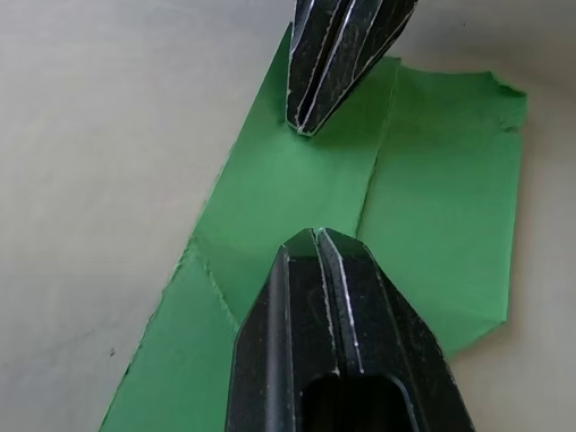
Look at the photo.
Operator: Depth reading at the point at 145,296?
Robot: 92 millimetres
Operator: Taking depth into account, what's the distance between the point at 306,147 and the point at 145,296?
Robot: 54 millimetres
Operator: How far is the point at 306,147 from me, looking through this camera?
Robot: 115 millimetres
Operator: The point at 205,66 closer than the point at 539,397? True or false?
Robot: false
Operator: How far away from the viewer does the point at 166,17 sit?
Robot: 142 millimetres
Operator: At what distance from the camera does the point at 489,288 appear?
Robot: 97 millimetres
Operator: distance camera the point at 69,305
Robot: 91 millimetres
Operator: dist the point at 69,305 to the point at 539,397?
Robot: 96 millimetres
